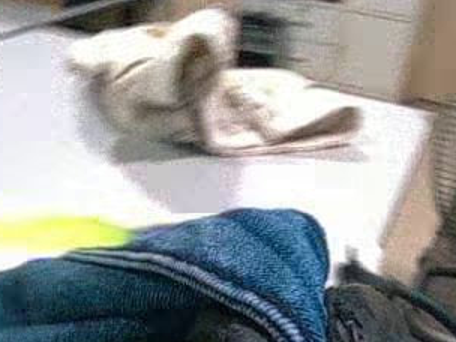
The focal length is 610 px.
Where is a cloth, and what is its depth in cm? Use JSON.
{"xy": [164, 81], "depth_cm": 57.3}
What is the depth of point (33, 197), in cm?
56.4
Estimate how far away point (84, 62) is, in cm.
66.0
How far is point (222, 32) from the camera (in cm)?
56.6
